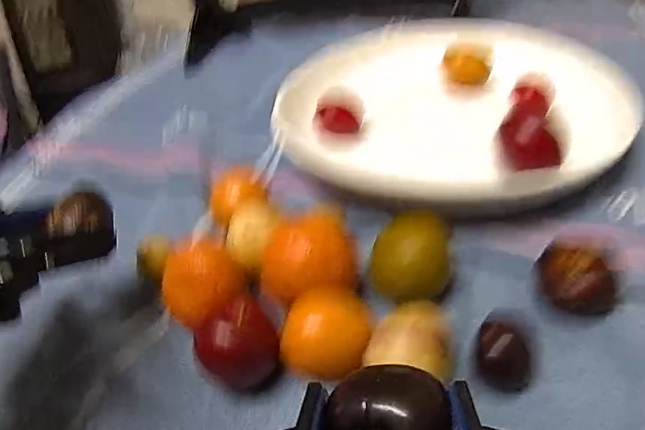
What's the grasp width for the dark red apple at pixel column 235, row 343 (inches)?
1.3
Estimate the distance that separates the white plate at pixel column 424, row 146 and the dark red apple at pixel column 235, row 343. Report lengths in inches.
7.3
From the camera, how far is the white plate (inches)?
11.6
